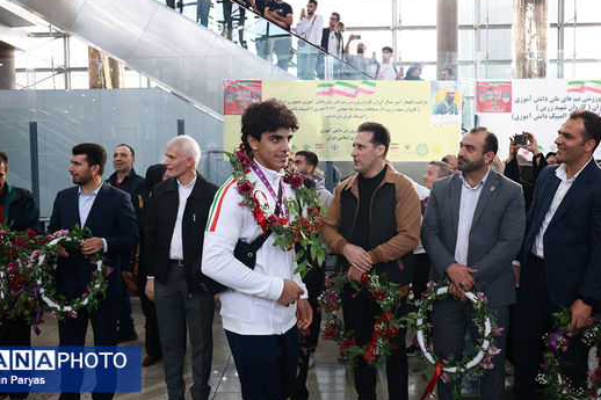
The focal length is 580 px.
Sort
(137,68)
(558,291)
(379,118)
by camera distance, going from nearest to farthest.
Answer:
(558,291) < (379,118) < (137,68)

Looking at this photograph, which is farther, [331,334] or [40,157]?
[40,157]

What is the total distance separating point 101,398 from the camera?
149 inches

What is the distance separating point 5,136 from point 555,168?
666 centimetres

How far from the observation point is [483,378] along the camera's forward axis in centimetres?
338

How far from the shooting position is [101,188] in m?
3.85

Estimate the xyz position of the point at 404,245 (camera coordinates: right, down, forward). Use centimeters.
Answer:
(59, 26, 328)

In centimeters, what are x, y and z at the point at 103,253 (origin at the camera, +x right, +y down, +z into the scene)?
(-128, 35, 374)

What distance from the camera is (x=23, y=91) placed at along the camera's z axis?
7413 millimetres

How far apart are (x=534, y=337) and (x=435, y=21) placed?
49.7ft

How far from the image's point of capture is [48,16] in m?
8.74

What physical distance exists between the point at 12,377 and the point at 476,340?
3160 millimetres

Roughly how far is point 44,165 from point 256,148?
5.91 meters

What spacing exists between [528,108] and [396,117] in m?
1.72

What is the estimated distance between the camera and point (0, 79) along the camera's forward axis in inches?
304

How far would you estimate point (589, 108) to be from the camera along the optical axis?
23.9ft

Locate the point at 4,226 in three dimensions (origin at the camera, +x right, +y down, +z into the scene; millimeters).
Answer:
(-1939, 174, 3766)

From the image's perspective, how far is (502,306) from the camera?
3.34 m

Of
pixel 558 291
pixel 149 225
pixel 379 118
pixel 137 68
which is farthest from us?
pixel 137 68

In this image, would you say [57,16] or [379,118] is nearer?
[379,118]

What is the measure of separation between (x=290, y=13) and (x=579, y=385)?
8.23m

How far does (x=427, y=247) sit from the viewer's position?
3476 millimetres

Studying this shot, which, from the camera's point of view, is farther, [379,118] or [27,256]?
[379,118]
